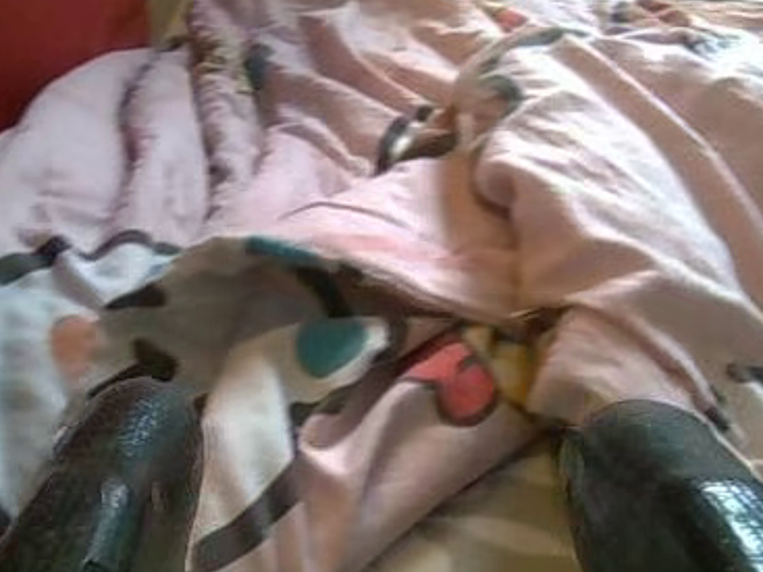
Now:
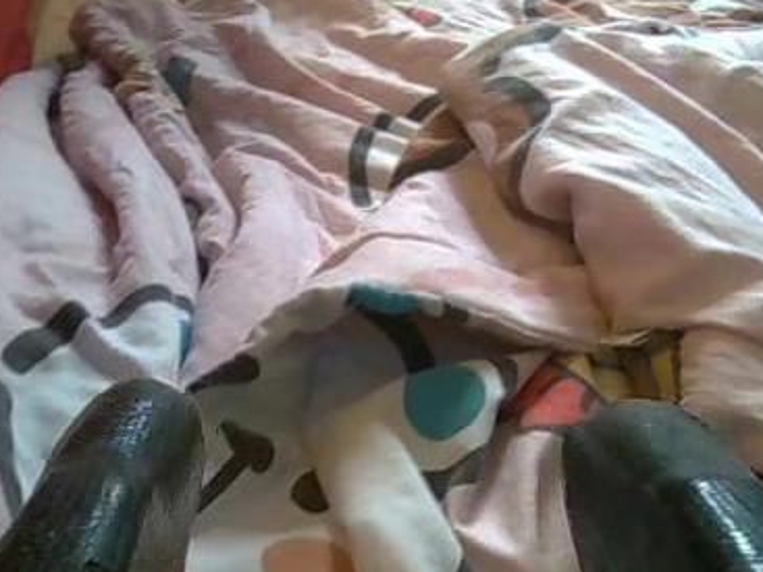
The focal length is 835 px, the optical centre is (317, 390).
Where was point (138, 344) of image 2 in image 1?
[102, 275]
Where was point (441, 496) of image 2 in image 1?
[300, 421]
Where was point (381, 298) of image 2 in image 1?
[277, 251]
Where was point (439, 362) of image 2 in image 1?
[348, 316]
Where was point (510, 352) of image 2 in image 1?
[410, 314]
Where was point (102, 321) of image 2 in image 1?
[83, 254]
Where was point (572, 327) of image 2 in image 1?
[478, 300]
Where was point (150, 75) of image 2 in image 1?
[225, 59]
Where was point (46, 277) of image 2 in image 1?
[47, 215]
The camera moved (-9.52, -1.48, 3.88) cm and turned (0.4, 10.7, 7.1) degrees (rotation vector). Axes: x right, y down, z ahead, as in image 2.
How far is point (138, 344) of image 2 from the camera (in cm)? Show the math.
In image 1: (102, 275)
Lens distortion: small
With the camera's turn undone = (102, 275) rotated by (-0.4, -10.7, -7.1) degrees = (-88, 312)
Parallax in x = -88 - 138 = -226 px
Pixels from centre = -88 - 317 = -405 px
Depth = (focal length · move right - pixels from centre · move ahead) / parallax = (835 · (-9.52) - (-405) · 3.88) / (-226) = (-7949.2 - (-1571.4)) / (-226) = -6377.8 / (-226) = 28.2 cm
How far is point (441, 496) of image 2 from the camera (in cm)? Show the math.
In image 1: (300, 421)
Lens distortion: small
With the camera's turn undone = (300, 421) rotated by (-0.4, -10.7, -7.1) degrees = (146, 439)
Parallax in x = 146 - 441 = -295 px
Pixels from centre = 146 - 317 = -171 px
Depth = (focal length · move right - pixels from centre · move ahead) / parallax = (835 · (-9.52) - (-171) · 3.88) / (-295) = (-7949.2 - (-663.48)) / (-295) = -7285.72 / (-295) = 24.7 cm
